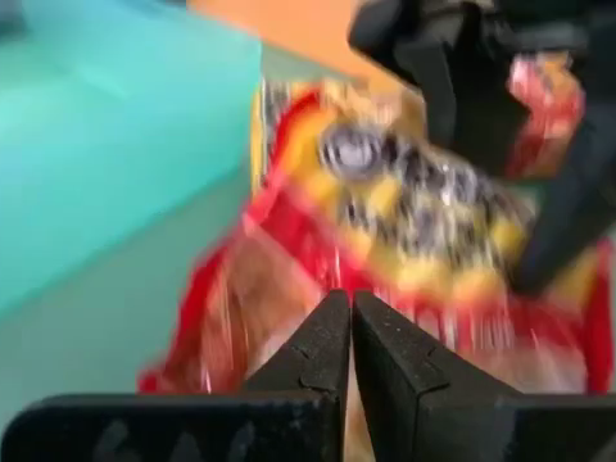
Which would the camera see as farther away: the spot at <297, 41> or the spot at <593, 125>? the spot at <297, 41>
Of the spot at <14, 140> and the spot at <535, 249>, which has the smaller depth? the spot at <535, 249>
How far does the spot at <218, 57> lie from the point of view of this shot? 23.2 cm
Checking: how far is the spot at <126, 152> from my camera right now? 16.0 cm
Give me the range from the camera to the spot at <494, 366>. 10.0 cm
